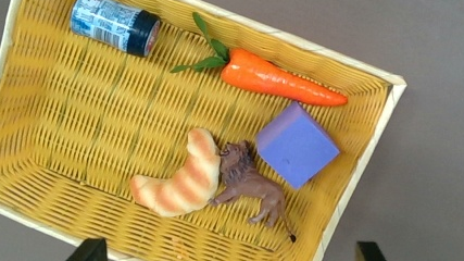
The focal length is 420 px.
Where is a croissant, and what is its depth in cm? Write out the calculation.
Pixel: (182, 194)
Opposite edges: (148, 207), (217, 152)
Size in pixels = sqrt((217 - 148)^2 + (207 - 152)^2) = 88 px
True size ≈ 10.1 cm
Depth = focal length * true size / size in pixels = 420 * 10.1 / 88 = 48.2 cm
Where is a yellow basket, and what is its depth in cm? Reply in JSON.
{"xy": [80, 116], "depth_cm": 49.0}
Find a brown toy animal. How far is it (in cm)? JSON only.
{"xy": [242, 179], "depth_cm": 47.5}
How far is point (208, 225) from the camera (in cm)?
51.0
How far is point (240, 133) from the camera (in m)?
0.493
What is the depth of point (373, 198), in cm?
51.3
